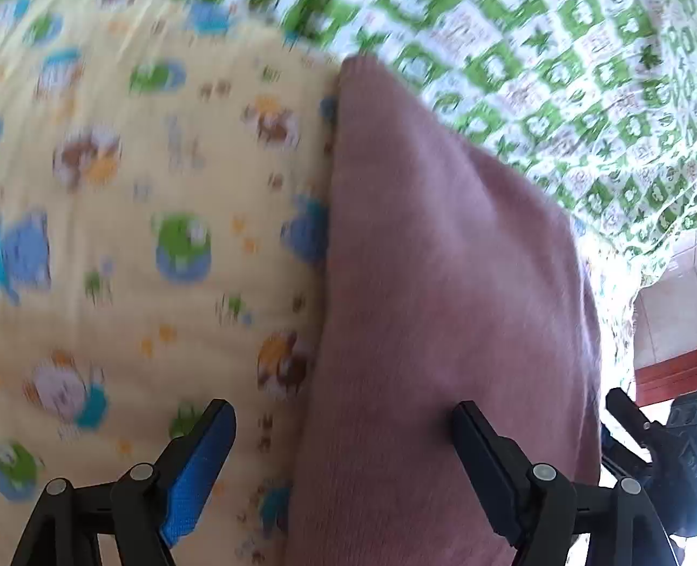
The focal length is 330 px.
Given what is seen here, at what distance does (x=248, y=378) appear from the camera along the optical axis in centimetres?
12.3

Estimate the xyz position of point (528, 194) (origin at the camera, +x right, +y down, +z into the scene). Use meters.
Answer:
(0.117, -0.060, 0.189)

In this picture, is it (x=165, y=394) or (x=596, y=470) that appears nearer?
(x=165, y=394)

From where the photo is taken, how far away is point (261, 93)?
0.455ft

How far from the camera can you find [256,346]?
0.126 metres

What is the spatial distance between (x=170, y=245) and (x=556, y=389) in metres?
0.200

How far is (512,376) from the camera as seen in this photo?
0.443 ft

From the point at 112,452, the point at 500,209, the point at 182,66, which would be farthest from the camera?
the point at 500,209

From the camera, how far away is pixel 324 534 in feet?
0.298

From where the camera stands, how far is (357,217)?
133 millimetres

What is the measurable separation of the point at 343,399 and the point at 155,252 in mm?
89

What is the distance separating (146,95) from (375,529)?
20.7 centimetres

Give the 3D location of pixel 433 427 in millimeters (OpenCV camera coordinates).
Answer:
(31, 51, 109)

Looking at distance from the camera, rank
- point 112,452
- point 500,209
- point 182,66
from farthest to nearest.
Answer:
point 500,209, point 182,66, point 112,452

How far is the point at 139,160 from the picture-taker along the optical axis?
0.373 feet

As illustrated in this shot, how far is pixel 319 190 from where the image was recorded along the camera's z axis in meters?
0.152

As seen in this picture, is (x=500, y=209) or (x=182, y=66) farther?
(x=500, y=209)

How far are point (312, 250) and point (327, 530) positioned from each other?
0.113 m

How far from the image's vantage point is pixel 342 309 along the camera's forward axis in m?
0.123

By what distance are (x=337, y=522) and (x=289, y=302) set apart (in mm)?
88

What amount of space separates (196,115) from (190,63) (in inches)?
1.49

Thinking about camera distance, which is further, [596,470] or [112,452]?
[596,470]

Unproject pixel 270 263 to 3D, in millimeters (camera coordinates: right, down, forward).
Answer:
(-32, -8, 134)
